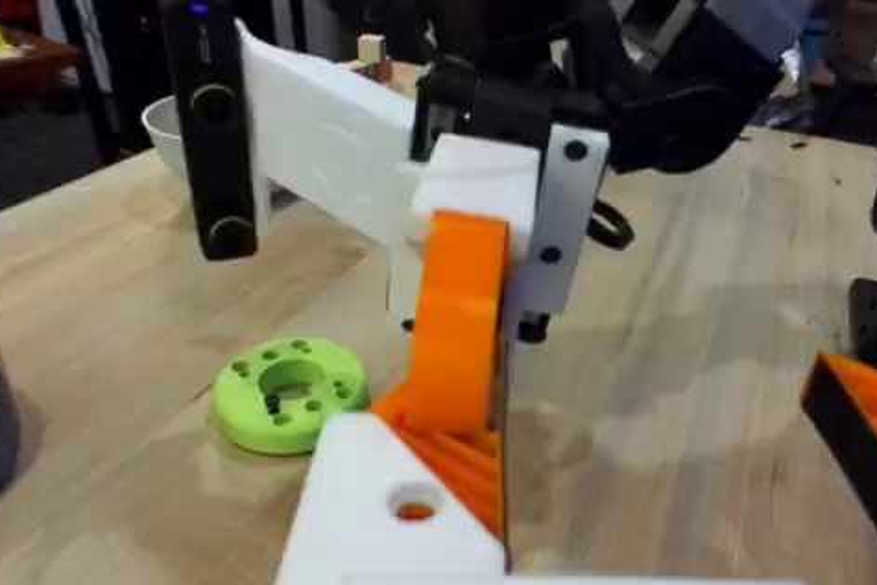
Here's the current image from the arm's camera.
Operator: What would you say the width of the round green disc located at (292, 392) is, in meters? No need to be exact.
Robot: 0.09
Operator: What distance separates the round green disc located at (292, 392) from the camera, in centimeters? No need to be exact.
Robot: 41
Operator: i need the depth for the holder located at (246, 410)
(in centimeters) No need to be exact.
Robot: 38
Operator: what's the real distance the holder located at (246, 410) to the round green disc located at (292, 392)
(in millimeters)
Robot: 41
